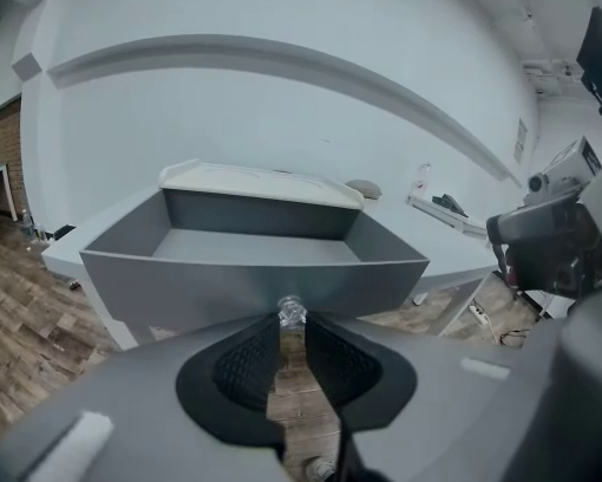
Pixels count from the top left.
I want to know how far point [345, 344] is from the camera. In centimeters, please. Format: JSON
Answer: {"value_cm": 7.6}
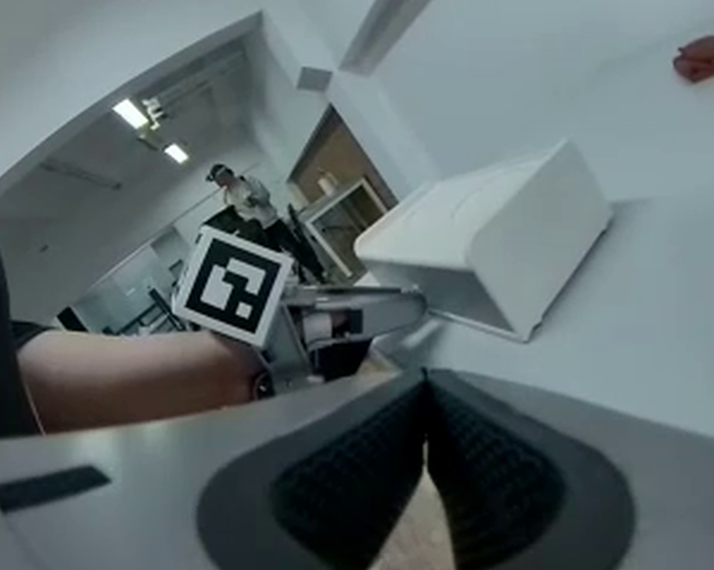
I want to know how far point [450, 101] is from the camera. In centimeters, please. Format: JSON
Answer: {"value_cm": 152.4}
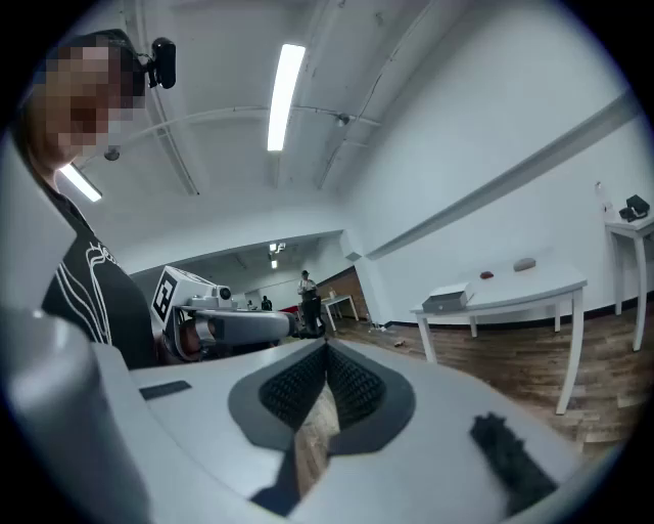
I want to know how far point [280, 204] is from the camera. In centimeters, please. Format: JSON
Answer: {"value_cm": 253.4}
